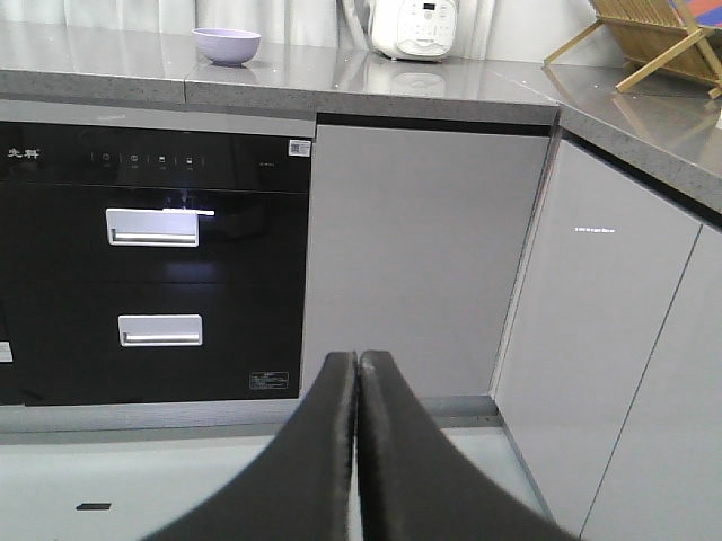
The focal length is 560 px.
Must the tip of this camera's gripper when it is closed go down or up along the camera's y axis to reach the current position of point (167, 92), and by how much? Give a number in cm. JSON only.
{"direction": "up", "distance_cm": 30.3}

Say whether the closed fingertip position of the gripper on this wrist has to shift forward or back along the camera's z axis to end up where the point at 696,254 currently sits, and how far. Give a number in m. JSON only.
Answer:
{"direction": "forward", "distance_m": 0.612}

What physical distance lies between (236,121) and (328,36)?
0.676 meters

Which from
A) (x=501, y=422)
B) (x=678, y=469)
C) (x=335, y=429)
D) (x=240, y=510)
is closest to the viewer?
(x=240, y=510)

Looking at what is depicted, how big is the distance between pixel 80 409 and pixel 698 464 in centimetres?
119.6

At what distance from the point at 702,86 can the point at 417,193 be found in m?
0.860

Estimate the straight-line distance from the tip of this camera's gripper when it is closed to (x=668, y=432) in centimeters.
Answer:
80.4

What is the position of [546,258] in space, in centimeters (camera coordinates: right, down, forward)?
(36.9, 1.0, 112.8)

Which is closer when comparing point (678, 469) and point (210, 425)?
point (678, 469)

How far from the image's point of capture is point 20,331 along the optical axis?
45.56 inches

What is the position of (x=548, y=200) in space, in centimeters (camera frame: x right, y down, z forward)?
(37.1, -10.6, 112.3)

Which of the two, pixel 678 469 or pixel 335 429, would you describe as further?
pixel 678 469

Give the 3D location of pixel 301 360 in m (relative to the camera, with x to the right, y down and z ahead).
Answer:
(-0.136, 0.243, 1.284)

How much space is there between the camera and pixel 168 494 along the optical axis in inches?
47.19

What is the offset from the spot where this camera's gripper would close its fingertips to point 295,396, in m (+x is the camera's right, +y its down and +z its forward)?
(-0.157, 0.308, 1.214)

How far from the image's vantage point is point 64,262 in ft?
3.607

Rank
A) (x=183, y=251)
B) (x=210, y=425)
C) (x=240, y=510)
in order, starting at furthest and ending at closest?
(x=210, y=425), (x=183, y=251), (x=240, y=510)

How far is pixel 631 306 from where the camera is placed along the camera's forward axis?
2.829 feet

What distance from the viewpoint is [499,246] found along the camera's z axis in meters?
1.204

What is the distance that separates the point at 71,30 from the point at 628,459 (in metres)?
1.490

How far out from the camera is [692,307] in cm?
73.5

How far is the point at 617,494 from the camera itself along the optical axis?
0.882 meters

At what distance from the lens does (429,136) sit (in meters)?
1.071

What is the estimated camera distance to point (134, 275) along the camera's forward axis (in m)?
1.133

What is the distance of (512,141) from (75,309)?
934mm

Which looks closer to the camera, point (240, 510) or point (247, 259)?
point (240, 510)

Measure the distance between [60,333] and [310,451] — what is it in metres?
1.260
